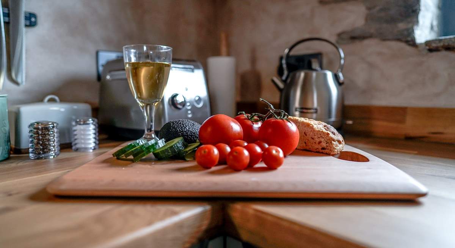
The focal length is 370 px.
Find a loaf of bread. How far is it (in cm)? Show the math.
Position in the image: (318, 136)
Edges: (288, 118), (342, 149)
Size in pixels = sqrt((342 - 288)^2 + (149 - 118)^2) = 62 px
True size: about 11.6 cm
Depth = focal length * true size / size in pixels = 370 * 11.6 / 62 = 69.2 cm
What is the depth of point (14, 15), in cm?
84.0
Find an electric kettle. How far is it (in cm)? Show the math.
Position in the image: (311, 89)
Edges: (285, 49), (338, 127)
Size in pixels = sqrt((338 - 285)^2 + (127 - 49)^2) = 94 px
True size: about 23.4 cm
Depth = focal length * true size / size in pixels = 370 * 23.4 / 94 = 92.1 cm
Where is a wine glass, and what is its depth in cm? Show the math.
Position in the image: (148, 78)
Edges: (147, 45), (149, 140)
Size in pixels = sqrt((149 - 147)^2 + (140 - 45)^2) = 95 px
True size: about 18.0 cm
Depth = focal length * true size / size in pixels = 370 * 18.0 / 95 = 70.1 cm
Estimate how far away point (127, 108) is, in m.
0.863
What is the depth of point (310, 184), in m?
0.506
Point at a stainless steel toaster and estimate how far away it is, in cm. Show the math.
Position in the image: (167, 109)
Edges: (99, 108), (206, 90)
Size in pixels = sqrt((206 - 99)^2 + (108 - 90)^2) = 109 px
True size: about 25.7 cm
Depth = focal length * true size / size in pixels = 370 * 25.7 / 109 = 87.2 cm
